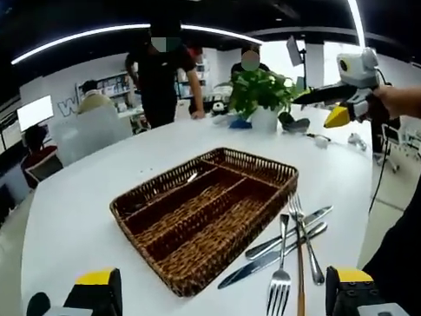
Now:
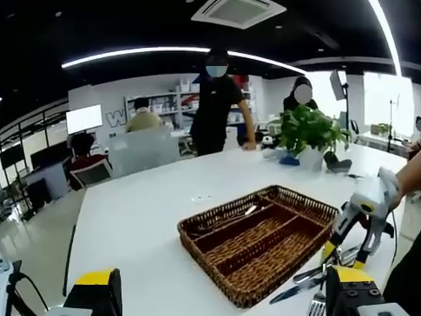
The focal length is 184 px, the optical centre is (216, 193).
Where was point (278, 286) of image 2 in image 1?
[226, 265]
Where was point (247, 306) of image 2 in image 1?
[190, 293]
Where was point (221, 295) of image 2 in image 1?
[160, 282]
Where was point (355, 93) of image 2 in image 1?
[315, 62]
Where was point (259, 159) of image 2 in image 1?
[209, 126]
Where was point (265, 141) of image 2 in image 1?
[215, 107]
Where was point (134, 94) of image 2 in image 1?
[85, 78]
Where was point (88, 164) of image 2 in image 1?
[42, 158]
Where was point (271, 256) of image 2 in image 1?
[216, 228]
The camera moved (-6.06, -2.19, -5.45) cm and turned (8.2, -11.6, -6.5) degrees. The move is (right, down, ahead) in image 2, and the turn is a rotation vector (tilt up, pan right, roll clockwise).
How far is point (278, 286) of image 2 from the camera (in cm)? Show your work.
In image 1: (226, 265)
Lens distortion: too large to triangulate
Depth: about 28.5 cm
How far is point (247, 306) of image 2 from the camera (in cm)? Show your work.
In image 1: (190, 293)
Lens distortion: too large to triangulate
Depth: about 25.4 cm
